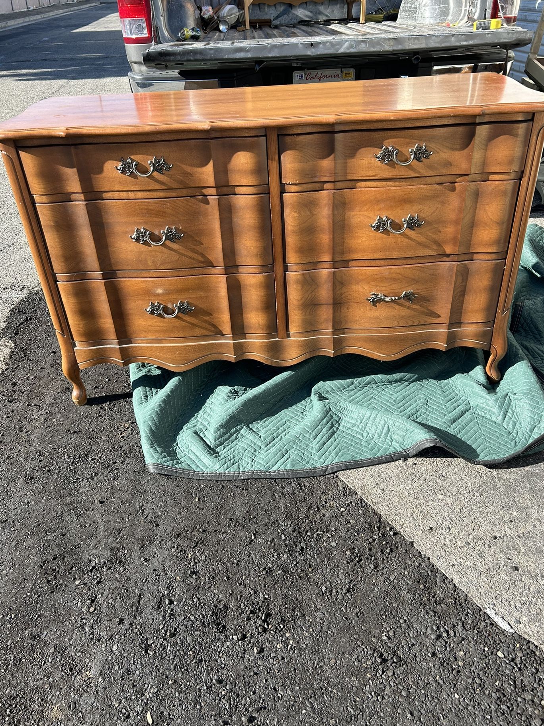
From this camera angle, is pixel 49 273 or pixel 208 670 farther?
pixel 49 273

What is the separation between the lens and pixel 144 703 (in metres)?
1.54

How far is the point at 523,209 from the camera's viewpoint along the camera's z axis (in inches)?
91.3

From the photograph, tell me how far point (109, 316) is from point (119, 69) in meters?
12.1

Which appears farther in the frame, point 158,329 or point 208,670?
point 158,329

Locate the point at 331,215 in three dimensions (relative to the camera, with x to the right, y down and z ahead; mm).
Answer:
(236, -578, 2292)

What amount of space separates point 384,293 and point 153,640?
5.17ft

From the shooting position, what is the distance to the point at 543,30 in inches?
194

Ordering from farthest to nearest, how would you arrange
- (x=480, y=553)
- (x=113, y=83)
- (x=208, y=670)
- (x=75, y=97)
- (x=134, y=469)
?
(x=113, y=83)
(x=75, y=97)
(x=134, y=469)
(x=480, y=553)
(x=208, y=670)

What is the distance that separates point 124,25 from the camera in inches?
156

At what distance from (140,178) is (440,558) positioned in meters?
1.74

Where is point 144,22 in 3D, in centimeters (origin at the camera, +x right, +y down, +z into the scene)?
(-84, -225, 387)

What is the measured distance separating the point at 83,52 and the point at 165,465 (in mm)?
16287

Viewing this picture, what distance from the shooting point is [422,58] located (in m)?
3.74

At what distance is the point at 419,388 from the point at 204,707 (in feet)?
5.42

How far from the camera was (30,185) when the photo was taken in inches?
88.4

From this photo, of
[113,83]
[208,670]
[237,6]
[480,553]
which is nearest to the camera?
[208,670]

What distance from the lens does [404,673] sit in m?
1.57

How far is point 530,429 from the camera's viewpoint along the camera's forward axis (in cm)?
239

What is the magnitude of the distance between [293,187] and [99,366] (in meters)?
1.45

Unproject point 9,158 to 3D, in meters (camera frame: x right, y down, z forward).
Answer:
(-0.98, -0.76, 2.20)

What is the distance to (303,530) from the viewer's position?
6.75 ft
